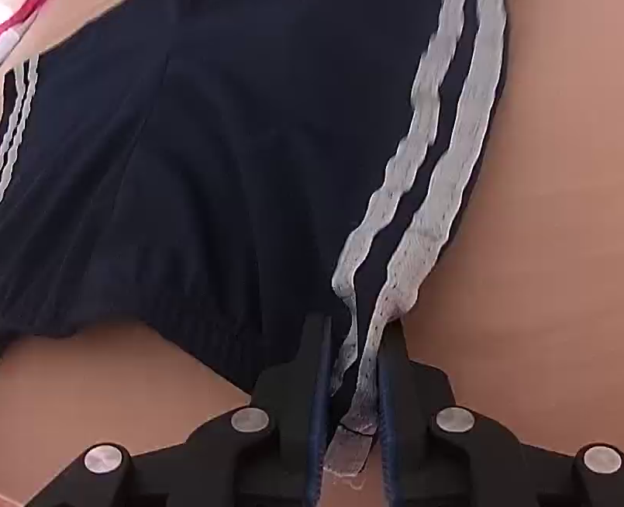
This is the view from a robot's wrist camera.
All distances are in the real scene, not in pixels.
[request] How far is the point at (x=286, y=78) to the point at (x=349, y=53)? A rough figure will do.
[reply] 27 millimetres
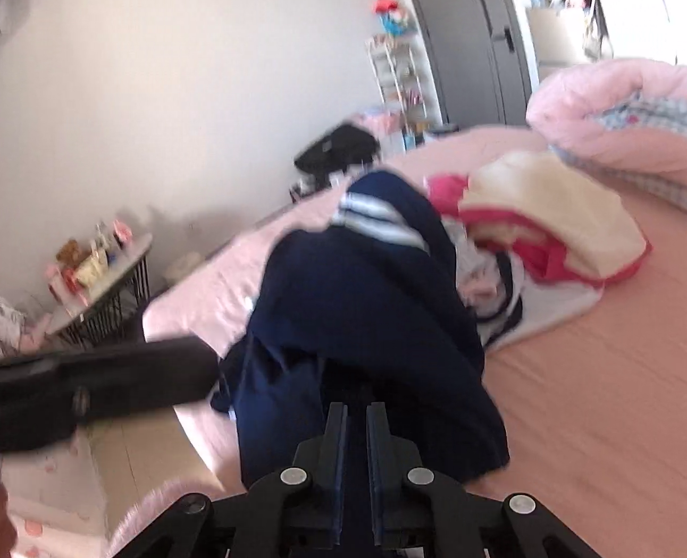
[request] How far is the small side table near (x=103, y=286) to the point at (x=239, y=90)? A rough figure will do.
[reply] 1374 millimetres
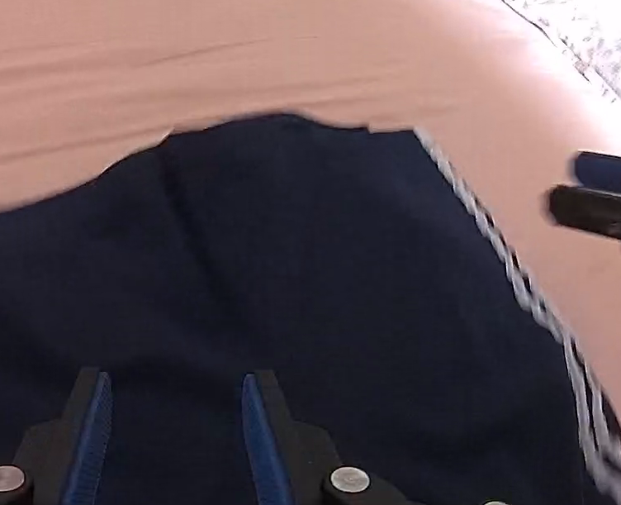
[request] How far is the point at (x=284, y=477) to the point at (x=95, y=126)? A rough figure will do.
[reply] 213 millimetres
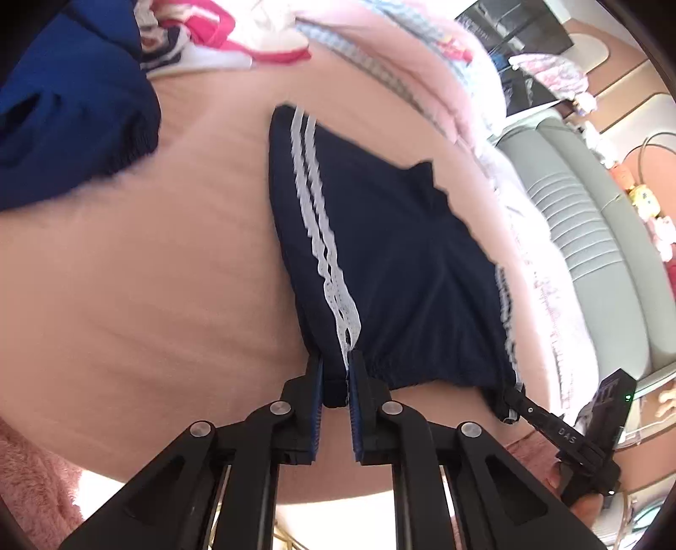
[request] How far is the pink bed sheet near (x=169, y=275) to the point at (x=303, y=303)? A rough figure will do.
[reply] 80 millimetres
